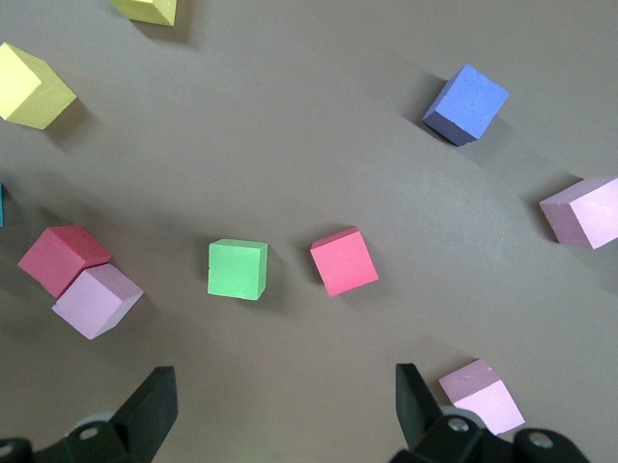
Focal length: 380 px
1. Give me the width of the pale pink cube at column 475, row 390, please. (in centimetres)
5.1 centimetres
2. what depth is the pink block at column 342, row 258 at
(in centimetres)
The depth is 42.0 centimetres.
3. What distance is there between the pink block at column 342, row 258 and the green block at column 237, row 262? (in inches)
4.7 inches or so.
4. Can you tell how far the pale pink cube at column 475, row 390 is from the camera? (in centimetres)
Roughly 43.0 centimetres.
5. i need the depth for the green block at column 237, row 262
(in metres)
0.424 metres or so.
